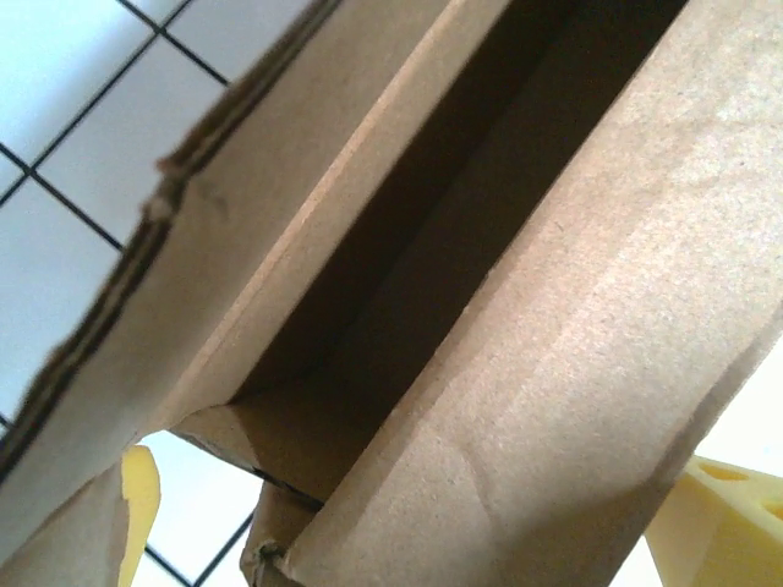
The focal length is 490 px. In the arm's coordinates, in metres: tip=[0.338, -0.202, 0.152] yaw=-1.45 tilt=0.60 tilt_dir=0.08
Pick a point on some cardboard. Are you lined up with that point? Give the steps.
Cardboard: at (387, 329)
Going straight down, the gripper lands at: (396, 472)
Error right in the picture ≈ 0.000 m
Error up in the picture ≈ 0.038 m
Picture right, in the arm's axes = (cos(yaw), sin(yaw)) = (cos(-1.45), sin(-1.45)) = (0.121, -0.993)
Picture up, in the arm's axes = (-sin(yaw), cos(yaw)) = (0.993, 0.121)
Move = error right * picture right + error up * picture up = 0.000 * (0.121, -0.993) + 0.038 * (0.993, 0.121) = (0.038, 0.005) m
New position = tip + move = (0.338, -0.202) + (0.038, 0.005) = (0.376, -0.197) m
Distance to move = sqrt(0.038^2 + 0.005^2) = 0.038 m
Lined up (within 0.02 m)? 0.038 >= 0.02, so no
